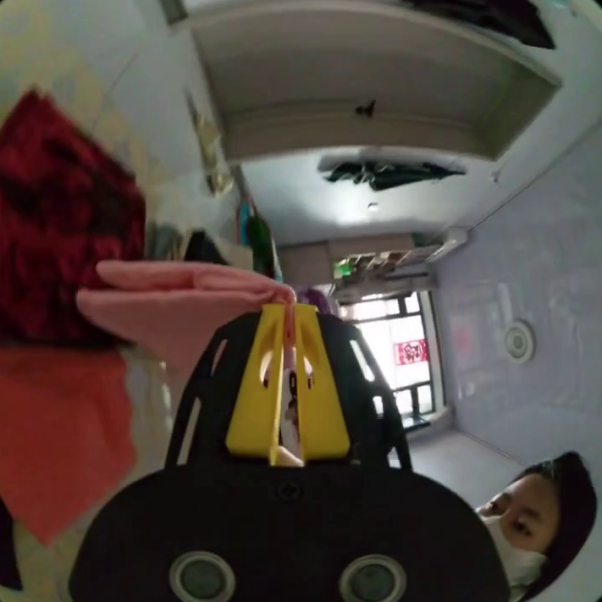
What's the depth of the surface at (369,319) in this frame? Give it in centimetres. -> approximately 447.6 centimetres
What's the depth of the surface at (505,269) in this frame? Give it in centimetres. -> approximately 250.9 centimetres
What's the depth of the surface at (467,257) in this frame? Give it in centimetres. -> approximately 326.0 centimetres
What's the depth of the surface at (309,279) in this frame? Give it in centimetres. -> approximately 320.6 centimetres
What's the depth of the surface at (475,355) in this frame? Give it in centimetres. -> approximately 322.3 centimetres
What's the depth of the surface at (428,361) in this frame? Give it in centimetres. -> approximately 433.9 centimetres
